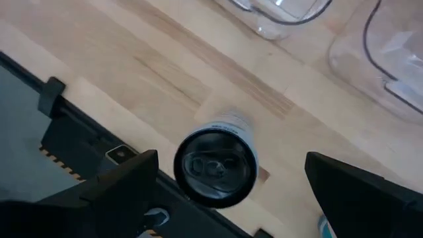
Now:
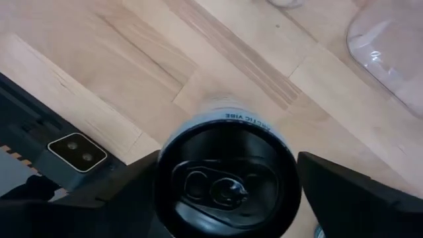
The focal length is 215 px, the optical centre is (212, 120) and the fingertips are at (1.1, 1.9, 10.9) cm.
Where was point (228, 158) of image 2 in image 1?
[214, 150]
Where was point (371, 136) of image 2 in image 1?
[360, 138]
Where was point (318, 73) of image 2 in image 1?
[307, 88]
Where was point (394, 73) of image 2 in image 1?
[374, 84]
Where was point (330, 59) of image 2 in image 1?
[315, 76]
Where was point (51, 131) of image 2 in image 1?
[106, 144]
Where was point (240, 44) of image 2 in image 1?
[242, 70]
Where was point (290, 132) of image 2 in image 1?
[288, 137]
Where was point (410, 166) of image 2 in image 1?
[401, 163]
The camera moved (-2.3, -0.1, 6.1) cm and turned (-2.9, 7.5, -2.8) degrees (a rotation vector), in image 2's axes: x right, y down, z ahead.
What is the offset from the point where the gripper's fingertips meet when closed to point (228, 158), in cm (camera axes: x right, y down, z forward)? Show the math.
Match in image 1: (214, 150)
Lens distortion: small
Without the rotation = (214, 150) rotated by (2.9, -7.5, 2.8) degrees = (185, 139)
Parallax in x = 185 - 228 = -43 px
Pixels from centre = 185 - 212 = -27 px
Depth = (focal length * move right - pixels from centre * move ahead) / parallax = (215 * (-2.3) - (-27) * 6.1) / (-43) = (-494.5 - (-164.7)) / (-43) = -329.8 / (-43) = 7.7 cm
Right of the camera = (x - centre x) * depth / focal length = (228 - 212) * 7.7 / 215 = 0.6 cm
Down from the camera = (y - centre y) * depth / focal length = (158 - 120) * 7.7 / 215 = 1.4 cm
From the fingertips = (right, down, depth) - fingertips = (0.6, 1.4, 7.7) - (1.1, 1.9, 10.9) = (-0.5, -0.5, -3.2) cm
Would closing now pinch that exact spot? maybe
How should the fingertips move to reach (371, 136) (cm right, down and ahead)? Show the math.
Match in image 1: (360, 138)
Lens distortion: small
Without the rotation = (360, 138) rotated by (2.9, -7.5, 2.8) degrees = (321, 132)
Parallax in x = 321 - 371 = -50 px
Pixels from centre = 321 - 212 = 109 px
Depth = (focal length * move right - pixels from centre * move ahead) / parallax = (215 * (-2.3) - 109 * 6.1) / (-50) = (-494.5 - 664.9) / (-50) = -1159.4 / (-50) = 23.2 cm
Right of the camera: about 17.3 cm
Down from the camera: about 1.8 cm
From the fingertips = (right, down, depth) - fingertips = (17.3, 1.8, 23.2) - (1.1, 1.9, 10.9) = (16.2, -0.1, 12.3) cm
Would closing now pinch that exact spot? no
